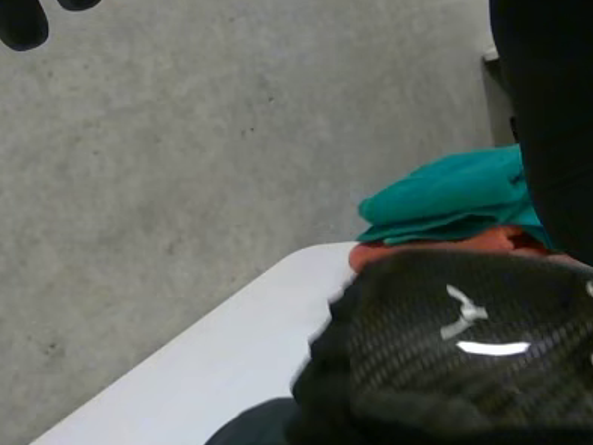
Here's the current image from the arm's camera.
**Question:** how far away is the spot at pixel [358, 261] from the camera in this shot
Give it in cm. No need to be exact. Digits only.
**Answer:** 69

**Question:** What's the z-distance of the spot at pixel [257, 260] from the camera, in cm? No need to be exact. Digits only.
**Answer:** 92

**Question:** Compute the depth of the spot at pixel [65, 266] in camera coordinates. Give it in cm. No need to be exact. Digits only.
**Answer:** 68

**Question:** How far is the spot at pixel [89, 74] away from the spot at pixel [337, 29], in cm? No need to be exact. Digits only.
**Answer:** 58

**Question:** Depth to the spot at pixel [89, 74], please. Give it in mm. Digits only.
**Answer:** 722

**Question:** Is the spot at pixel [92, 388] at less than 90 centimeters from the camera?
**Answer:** yes

